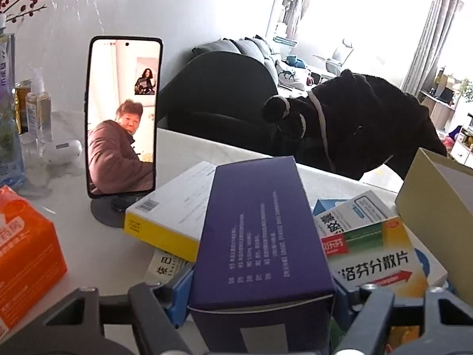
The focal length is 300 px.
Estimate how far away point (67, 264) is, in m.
0.247
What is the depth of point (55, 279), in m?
0.221
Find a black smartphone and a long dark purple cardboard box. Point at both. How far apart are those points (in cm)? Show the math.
Black smartphone: pixel (123, 70), depth: about 24.7 cm
Long dark purple cardboard box: pixel (263, 287), depth: about 11.1 cm
Difference across the image: about 20.9 cm
Depth difference = 24.7 - 11.1 = 13.6 cm
Total distance = sqrt(difference across the image^2 + depth difference^2) = sqrt(20.9^2 + 13.6^2) = 24.9 cm
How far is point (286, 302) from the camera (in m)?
0.108
